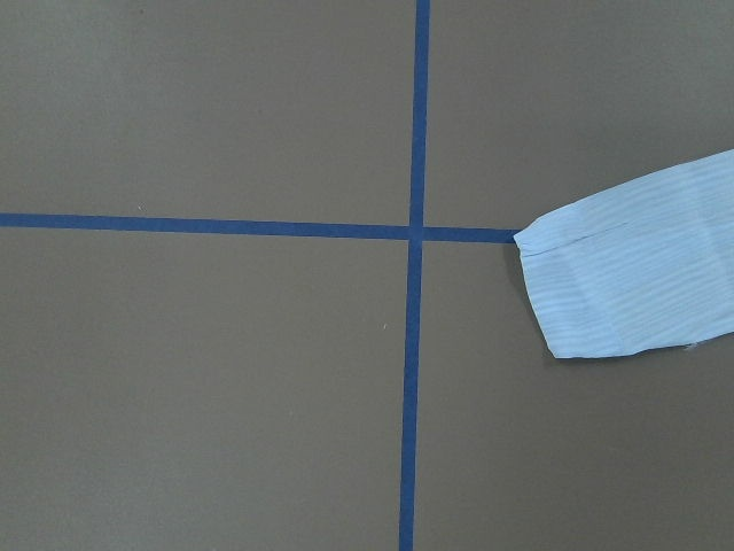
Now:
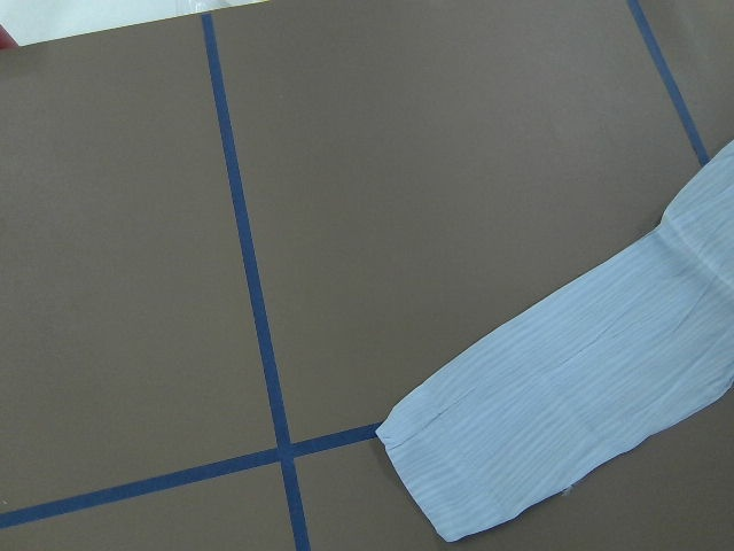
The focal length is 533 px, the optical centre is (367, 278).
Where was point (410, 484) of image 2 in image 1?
[534, 296]
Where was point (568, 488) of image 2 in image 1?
[693, 344]
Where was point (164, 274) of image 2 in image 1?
[330, 20]
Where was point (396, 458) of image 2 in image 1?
[528, 266]
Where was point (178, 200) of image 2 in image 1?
out of view
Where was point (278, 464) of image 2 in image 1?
[406, 242]
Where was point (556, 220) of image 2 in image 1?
out of view
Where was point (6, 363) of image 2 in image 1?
[158, 73]
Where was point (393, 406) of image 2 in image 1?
[539, 217]
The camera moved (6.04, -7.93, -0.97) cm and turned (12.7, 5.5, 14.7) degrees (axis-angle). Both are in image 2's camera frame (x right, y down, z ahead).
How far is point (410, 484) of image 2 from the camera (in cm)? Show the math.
Same point in image 1: (534, 296)
Lens distortion: small
Corrected for the turn = (534, 296) rotated by (-12.7, -5.5, -14.7) degrees = (497, 377)
Disparity in y = 377 - 484 = -107 px
Pixels from centre = 377 - 278 = 99 px
Depth = (focal length * move down - pixels from centre * move ahead) / disparity = (533 * (-7.93) - 99 * (-0.97)) / (-107) = (-4226.69 - (-96.03)) / (-107) = -4130.66 / (-107) = 38.6 cm
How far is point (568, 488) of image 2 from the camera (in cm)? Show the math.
Same point in image 1: (693, 344)
Lens distortion: small
Corrected for the turn = (693, 344) rotated by (-12.7, -5.5, -14.7) degrees = (657, 382)
Disparity in y = 382 - 488 = -106 px
Pixels from centre = 382 - 278 = 104 px
Depth = (focal length * move down - pixels from centre * move ahead) / disparity = (533 * (-7.93) - 104 * (-0.97)) / (-106) = (-4226.69 - (-100.88)) / (-106) = -4125.81 / (-106) = 38.9 cm
